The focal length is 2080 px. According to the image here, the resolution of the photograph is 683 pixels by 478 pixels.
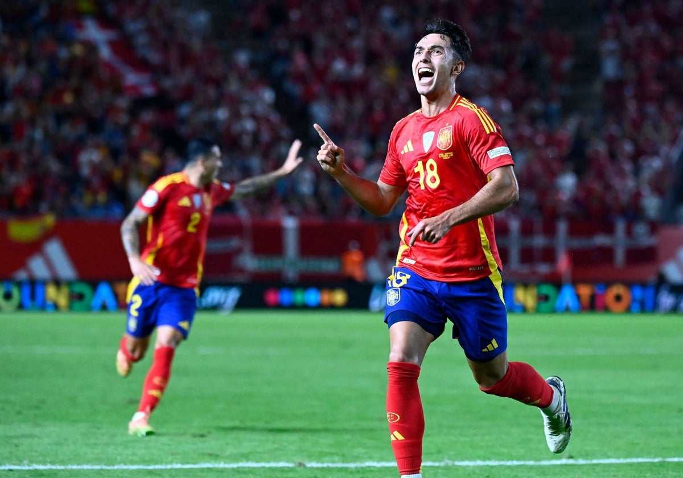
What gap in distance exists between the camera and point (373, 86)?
169 feet

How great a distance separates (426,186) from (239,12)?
4387 centimetres

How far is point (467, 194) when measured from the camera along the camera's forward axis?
11008mm

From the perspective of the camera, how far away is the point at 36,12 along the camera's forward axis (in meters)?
45.4

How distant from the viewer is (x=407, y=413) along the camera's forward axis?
10328mm

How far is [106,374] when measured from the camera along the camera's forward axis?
22.9 m

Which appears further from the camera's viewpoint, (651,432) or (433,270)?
(651,432)

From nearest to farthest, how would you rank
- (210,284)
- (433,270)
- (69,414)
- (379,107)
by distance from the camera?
(433,270)
(69,414)
(210,284)
(379,107)

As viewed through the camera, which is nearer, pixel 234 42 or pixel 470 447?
pixel 470 447

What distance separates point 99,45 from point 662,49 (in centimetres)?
1898

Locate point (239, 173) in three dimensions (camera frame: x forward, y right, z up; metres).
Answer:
(44.62, -2.18, 1.40)

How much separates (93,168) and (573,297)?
411 inches

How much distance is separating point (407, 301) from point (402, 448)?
98cm

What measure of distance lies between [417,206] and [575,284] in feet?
106

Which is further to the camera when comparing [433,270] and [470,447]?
[470,447]

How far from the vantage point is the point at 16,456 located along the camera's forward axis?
42.4 ft

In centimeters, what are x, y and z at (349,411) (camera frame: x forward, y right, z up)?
(1783, 7, -148)

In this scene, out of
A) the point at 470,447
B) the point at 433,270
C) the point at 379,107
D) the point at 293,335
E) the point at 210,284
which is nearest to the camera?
the point at 433,270

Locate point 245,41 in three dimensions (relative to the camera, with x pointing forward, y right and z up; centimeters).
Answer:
(5350, -247, 508)

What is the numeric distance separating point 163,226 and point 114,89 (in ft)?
91.6

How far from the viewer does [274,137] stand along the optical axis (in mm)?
47875

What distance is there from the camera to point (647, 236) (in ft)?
147

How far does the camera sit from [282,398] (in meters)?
19.4
